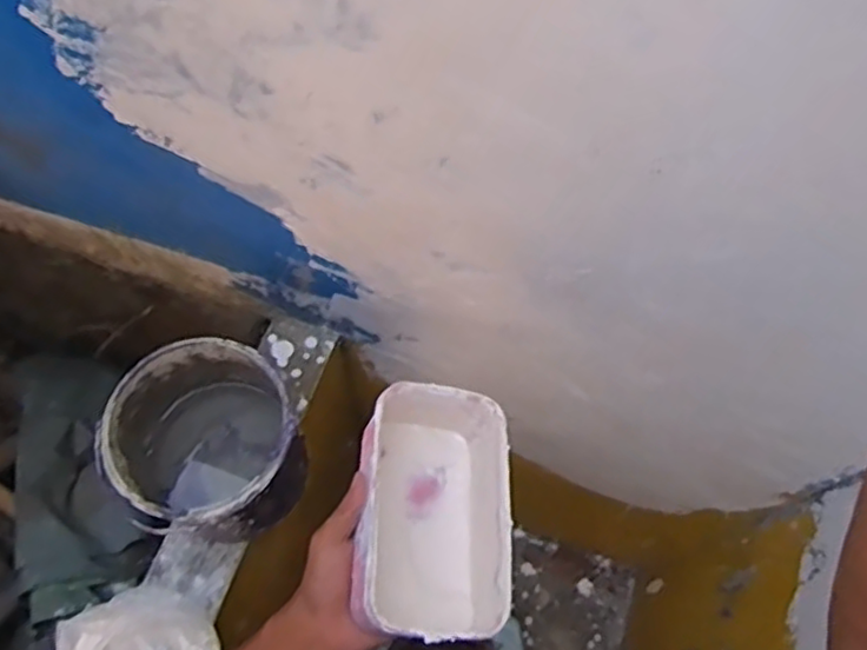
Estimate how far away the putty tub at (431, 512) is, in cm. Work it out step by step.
Endpoints: (441, 385), (429, 643)
True span ≈ 20.5 cm
Span in pixels = √((441 − 429)² + (643 − 385)²) = 258 px
Focal length ≈ 740 px
Depth = focal length × true span ÷ span in pixels = 740 × 20.5 ÷ 258 = 58.8 cm
